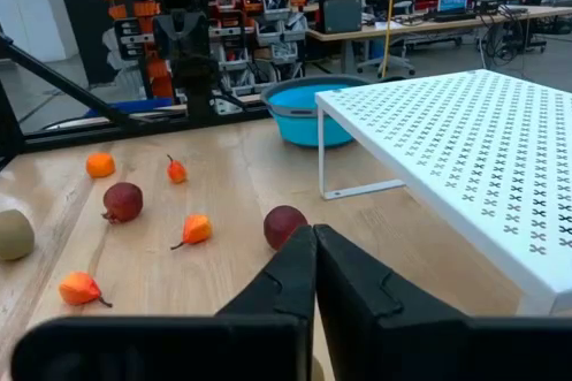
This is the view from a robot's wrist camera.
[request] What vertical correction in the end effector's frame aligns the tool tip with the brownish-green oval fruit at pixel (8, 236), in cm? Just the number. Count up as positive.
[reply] -15
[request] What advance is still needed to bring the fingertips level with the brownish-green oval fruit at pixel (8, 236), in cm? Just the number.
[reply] 26
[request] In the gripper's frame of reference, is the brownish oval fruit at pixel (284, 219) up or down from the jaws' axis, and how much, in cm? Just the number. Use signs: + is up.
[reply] -12
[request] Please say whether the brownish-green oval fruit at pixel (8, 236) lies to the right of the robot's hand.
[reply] no
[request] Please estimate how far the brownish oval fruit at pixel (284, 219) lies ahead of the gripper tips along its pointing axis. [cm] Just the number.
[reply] 25
